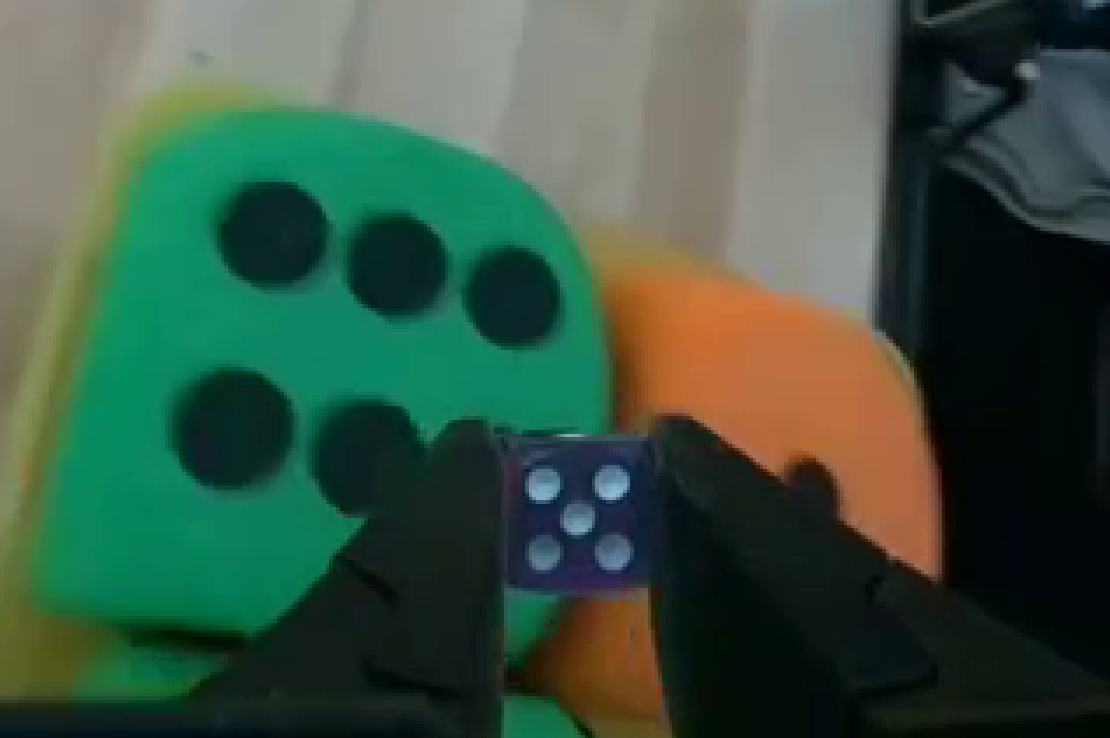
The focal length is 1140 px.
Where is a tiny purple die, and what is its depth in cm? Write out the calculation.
Location: (579, 477)
Edges: (581, 438), (581, 592)
Span in the image = 592 - 438 = 154 px
Physical span ≈ 1.3 cm
Distance from the camera = focal length · physical span / span in the image = 1140 · 1.3 / 154 = 9.6 cm
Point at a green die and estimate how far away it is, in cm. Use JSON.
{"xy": [344, 306], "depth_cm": 16.3}
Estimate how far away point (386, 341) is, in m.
0.16
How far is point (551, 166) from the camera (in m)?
0.30
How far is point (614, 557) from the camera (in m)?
0.10
